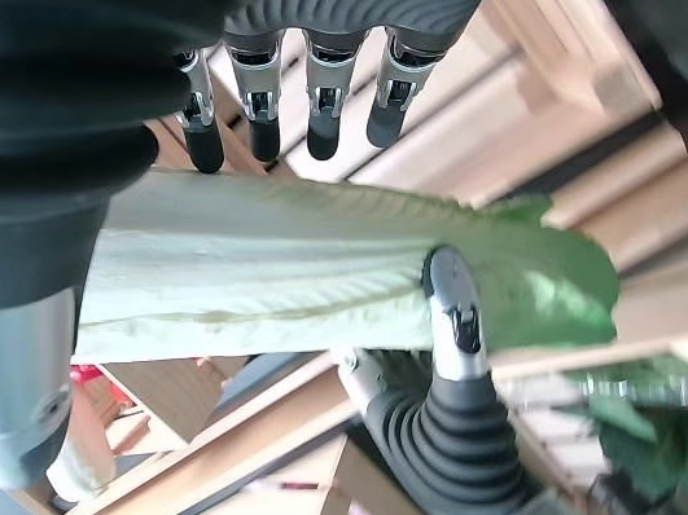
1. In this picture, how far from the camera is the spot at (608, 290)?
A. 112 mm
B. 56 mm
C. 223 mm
C. 223 mm
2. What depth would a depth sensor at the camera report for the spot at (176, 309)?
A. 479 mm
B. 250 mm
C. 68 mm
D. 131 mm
D. 131 mm
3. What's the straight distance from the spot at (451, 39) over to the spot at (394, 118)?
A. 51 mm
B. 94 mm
A. 51 mm
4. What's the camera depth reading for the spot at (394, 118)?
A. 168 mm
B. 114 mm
A. 168 mm
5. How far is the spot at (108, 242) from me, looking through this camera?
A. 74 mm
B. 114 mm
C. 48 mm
B. 114 mm
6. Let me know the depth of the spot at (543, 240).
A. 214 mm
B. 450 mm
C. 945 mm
A. 214 mm
